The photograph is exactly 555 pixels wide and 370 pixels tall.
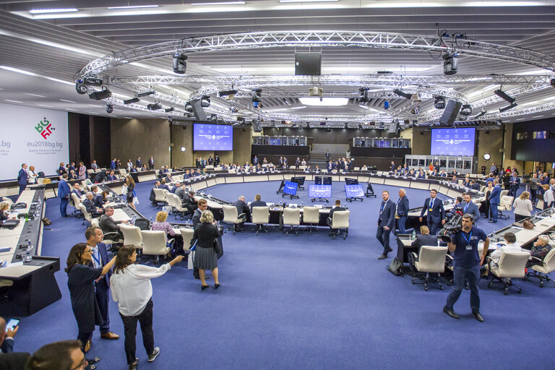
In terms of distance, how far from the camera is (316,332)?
4.28 m

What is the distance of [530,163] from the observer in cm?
2550

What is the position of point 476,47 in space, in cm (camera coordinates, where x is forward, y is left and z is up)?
(808, -512, 354)

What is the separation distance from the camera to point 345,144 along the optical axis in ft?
122

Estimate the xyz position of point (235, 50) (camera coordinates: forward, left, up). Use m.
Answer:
(9.43, 1.27, 4.03)

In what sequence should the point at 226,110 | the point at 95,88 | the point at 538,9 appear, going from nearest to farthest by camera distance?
the point at 538,9, the point at 95,88, the point at 226,110

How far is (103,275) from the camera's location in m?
3.77

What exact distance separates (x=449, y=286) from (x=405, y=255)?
3.15ft

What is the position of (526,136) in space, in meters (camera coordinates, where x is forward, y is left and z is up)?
(23.86, -18.92, 3.65)

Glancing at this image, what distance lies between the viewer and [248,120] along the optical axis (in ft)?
84.7

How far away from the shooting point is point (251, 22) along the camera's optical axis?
714 cm

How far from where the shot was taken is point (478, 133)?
2703 cm

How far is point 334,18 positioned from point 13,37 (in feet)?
24.0

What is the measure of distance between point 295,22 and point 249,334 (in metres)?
6.48

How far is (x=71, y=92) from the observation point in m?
14.1

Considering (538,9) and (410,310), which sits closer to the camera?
(410,310)

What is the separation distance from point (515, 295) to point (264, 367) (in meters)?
4.75

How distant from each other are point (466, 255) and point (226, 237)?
19.5 feet

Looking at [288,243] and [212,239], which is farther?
[288,243]

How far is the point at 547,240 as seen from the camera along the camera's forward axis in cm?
602

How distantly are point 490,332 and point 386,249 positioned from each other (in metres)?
3.04

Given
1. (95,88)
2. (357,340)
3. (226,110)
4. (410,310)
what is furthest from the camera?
(226,110)

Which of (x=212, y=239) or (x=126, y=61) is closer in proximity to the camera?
(x=212, y=239)
